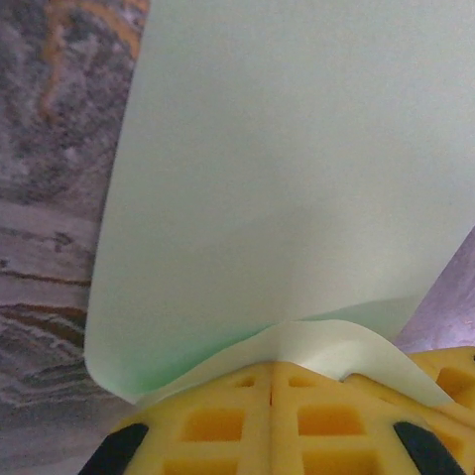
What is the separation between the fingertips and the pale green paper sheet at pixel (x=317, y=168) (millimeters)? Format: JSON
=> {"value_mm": 55}
